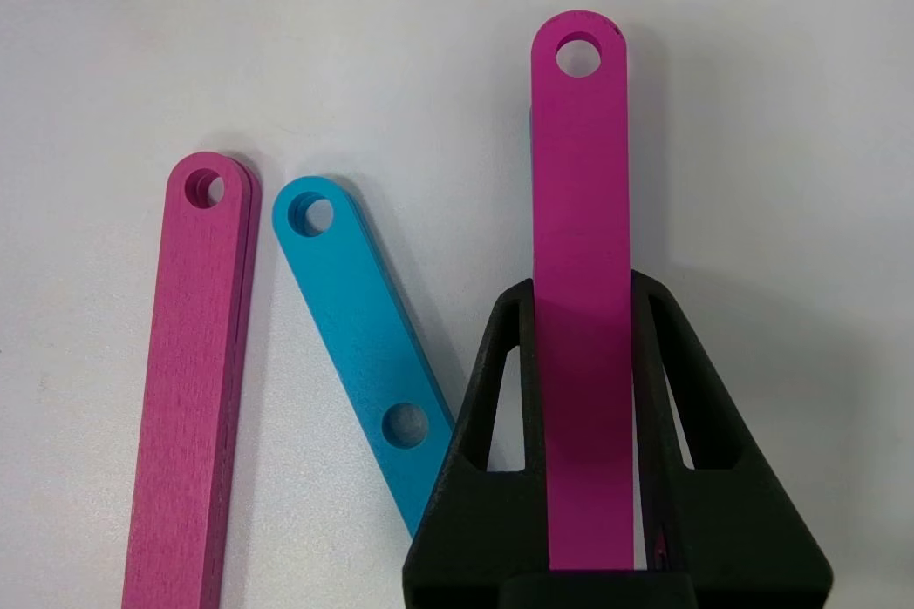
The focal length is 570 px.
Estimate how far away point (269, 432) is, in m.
0.130
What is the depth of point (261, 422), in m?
0.130
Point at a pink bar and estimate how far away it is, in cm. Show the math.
Position in the image: (193, 393)
Opposite edges: (145, 382), (240, 392)
Size in pixels = sqrt((240 - 145)^2 + (392 - 382)^2) = 96 px
Physical size: about 2.0 cm
Distance from the camera = focal length * physical size / size in pixels = 570 * 2.0 / 96 = 11.9 cm
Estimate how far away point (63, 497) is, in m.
0.132
